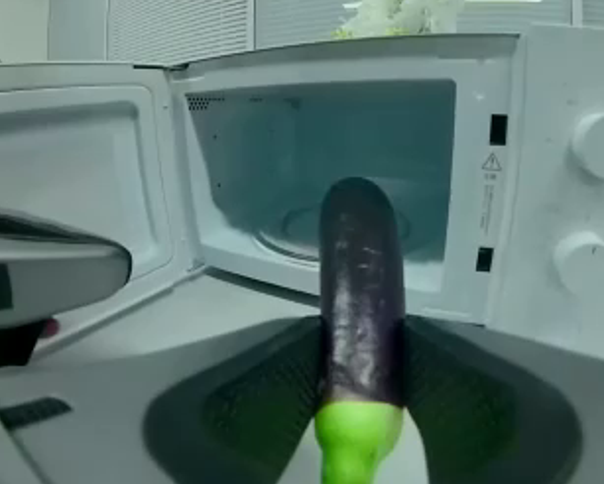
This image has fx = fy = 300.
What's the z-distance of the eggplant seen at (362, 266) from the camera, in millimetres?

123 millimetres

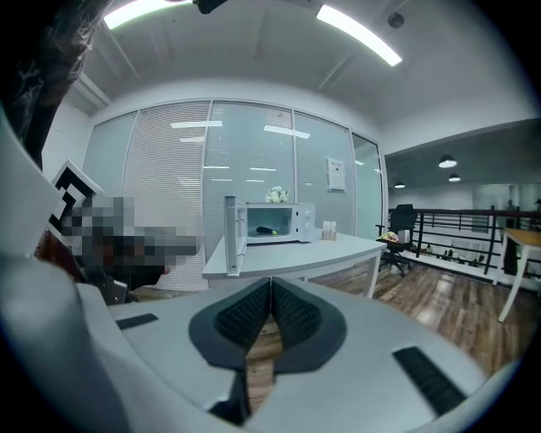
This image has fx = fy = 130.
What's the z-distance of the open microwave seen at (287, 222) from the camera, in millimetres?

859 millimetres

